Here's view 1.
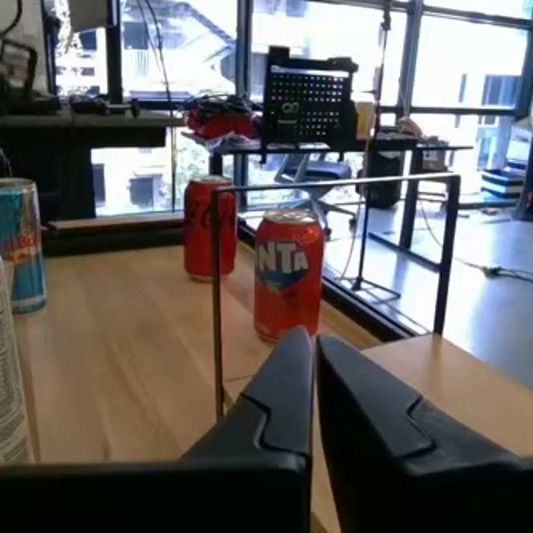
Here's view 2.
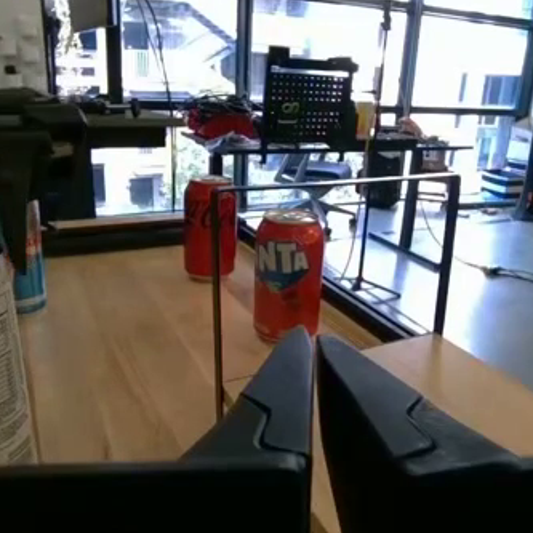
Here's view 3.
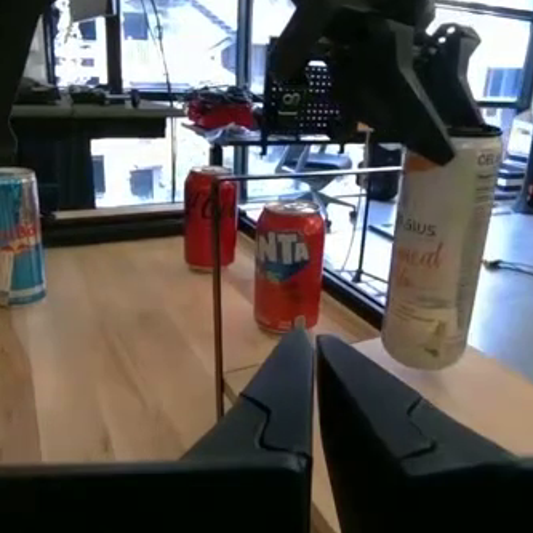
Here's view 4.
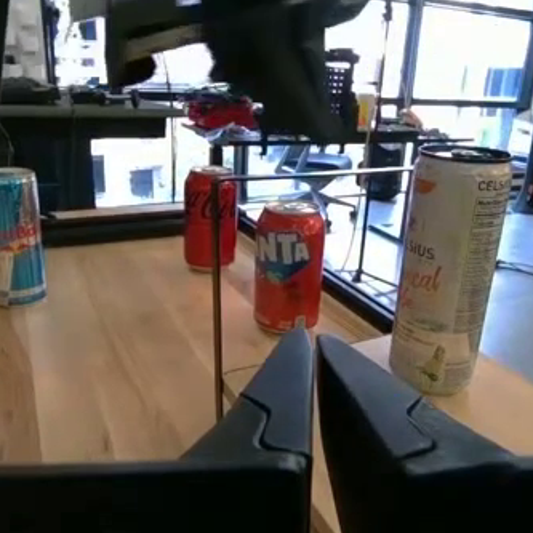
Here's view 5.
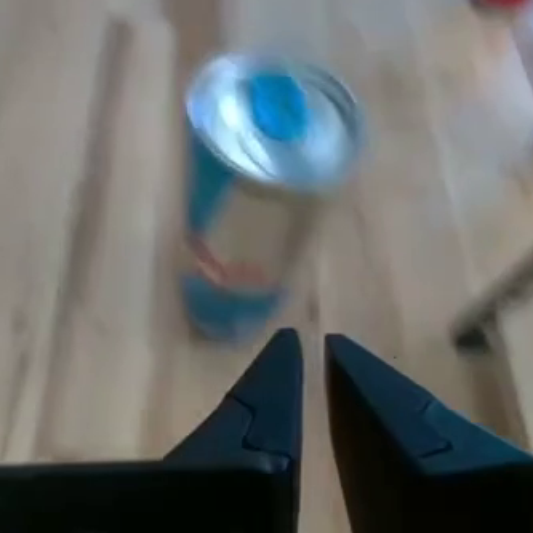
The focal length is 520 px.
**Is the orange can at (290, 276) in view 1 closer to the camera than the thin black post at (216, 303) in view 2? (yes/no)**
No.

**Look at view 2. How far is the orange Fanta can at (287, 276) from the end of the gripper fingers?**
About 0.371m.

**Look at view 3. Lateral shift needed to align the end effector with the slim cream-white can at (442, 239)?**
Right: 0.088m.

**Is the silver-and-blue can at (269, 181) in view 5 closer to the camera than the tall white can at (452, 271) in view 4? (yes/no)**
Yes.

